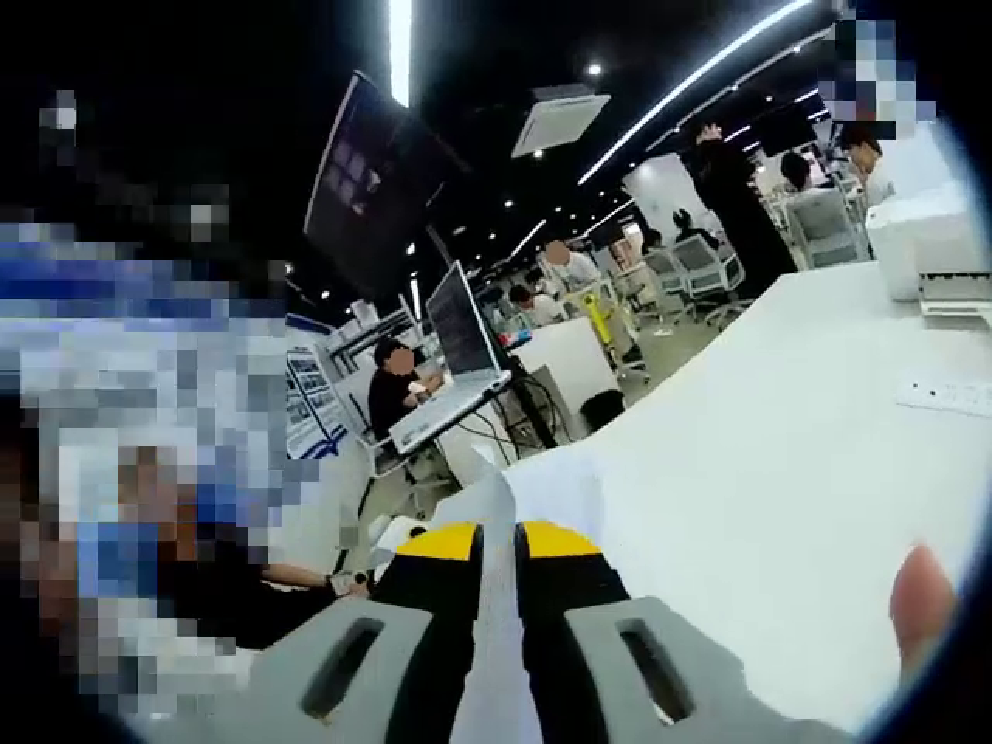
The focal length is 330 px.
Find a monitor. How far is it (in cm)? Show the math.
Pixel: (453, 309)
Edge pixels: (441, 281), (476, 371)
Apparent span = sqrt((476 - 441)^2 + (371 - 281)^2) = 97 px
True span ≈ 22.4 cm
Distance = focal length * true span / apparent span = 330 * 22.4 / 97 = 76.2 cm
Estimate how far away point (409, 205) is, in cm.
59.5
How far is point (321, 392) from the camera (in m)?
3.604
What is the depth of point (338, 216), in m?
0.720
